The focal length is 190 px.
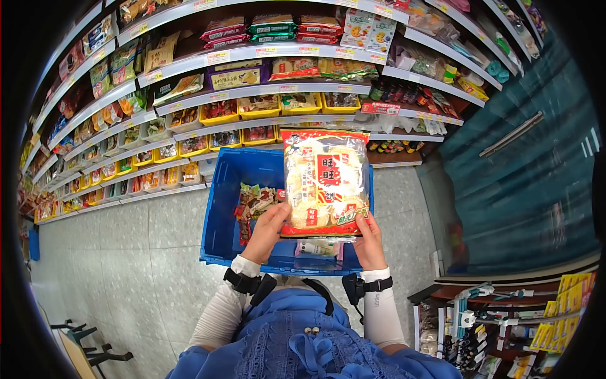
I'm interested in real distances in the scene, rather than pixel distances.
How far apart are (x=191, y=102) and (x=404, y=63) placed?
83.3 centimetres

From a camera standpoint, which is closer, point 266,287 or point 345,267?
point 266,287

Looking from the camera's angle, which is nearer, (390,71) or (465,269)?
(390,71)

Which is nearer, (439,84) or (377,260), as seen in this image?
(377,260)

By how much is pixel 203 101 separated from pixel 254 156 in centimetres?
30.1

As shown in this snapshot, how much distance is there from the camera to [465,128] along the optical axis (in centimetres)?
100.8

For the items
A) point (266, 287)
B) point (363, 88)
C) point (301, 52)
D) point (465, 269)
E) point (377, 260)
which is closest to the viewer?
point (266, 287)

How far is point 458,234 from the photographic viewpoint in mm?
1516

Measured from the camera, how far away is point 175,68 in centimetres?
38.5

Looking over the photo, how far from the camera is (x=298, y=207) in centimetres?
36.7

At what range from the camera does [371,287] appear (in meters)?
0.36

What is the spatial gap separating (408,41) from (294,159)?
2.912 feet

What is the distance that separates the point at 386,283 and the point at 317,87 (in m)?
0.69

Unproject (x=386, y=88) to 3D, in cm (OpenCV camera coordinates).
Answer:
(35.5, -51.0, 76.6)

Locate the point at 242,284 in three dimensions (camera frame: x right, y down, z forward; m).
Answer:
(-0.125, 0.158, 0.305)

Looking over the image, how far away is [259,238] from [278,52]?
535 millimetres

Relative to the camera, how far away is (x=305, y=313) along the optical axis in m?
0.34

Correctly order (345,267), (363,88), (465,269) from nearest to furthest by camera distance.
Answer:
1. (363,88)
2. (345,267)
3. (465,269)

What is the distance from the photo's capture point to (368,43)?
1.587 feet

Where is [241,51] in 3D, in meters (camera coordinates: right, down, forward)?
(-0.211, -0.434, 0.432)

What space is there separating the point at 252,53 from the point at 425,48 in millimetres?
830

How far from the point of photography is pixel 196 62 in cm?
40.4

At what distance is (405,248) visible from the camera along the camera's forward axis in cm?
139.3
